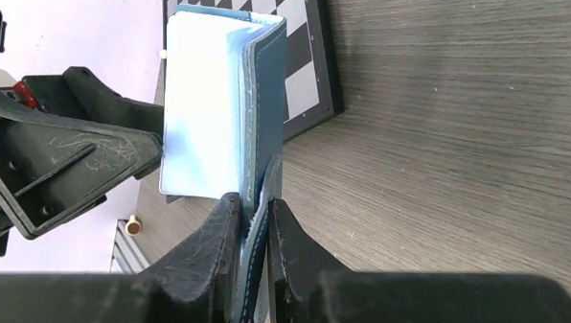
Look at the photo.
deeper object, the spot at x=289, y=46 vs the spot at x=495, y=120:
the spot at x=289, y=46
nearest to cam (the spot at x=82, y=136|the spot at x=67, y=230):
the spot at x=82, y=136
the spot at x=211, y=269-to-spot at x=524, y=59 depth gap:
5.3 inches
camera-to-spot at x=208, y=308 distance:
2.4 inches
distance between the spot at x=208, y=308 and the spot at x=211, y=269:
0.8 inches
